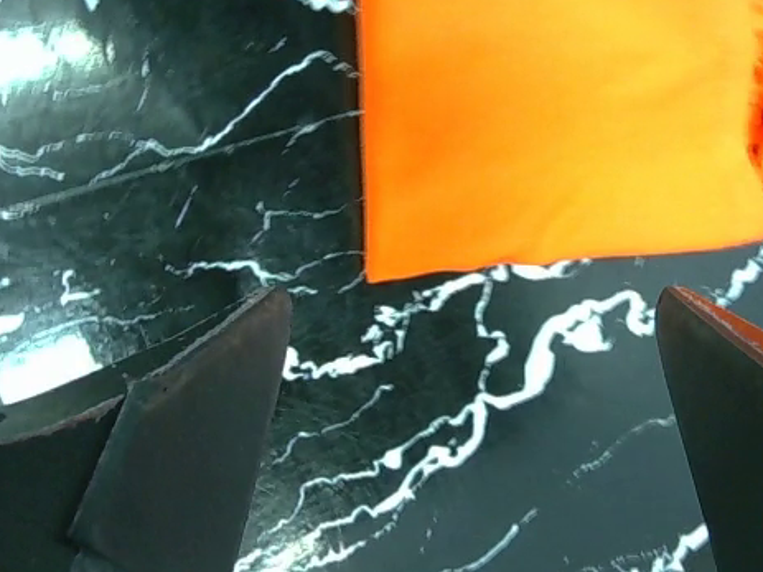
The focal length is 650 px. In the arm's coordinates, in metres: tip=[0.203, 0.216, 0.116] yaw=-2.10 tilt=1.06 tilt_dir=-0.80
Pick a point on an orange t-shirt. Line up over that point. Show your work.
Orange t-shirt: pixel (648, 35)
Going straight down, the gripper lands at: (357, 305)
Error right in the image ≈ 0.119 m
Error up in the image ≈ 0.116 m
Image right, in the arm's axes = (cos(yaw), sin(yaw)) = (cos(-2.10), sin(-2.10)) = (-0.505, -0.863)
Image up, in the arm's axes = (-sin(yaw), cos(yaw)) = (0.863, -0.505)
Move = error right × image right + error up × image up = 0.119 × (-0.505, -0.863) + 0.116 × (0.863, -0.505) = (0.040, -0.161) m
Target = tip + move = (0.203, 0.216) + (0.040, -0.161) = (0.243, 0.055) m
Distance to move = √(0.040² + (-0.161)²) = 0.166 m
Lined up before moving (within 0.02 m)? 0.166 ≥ 0.02, so no
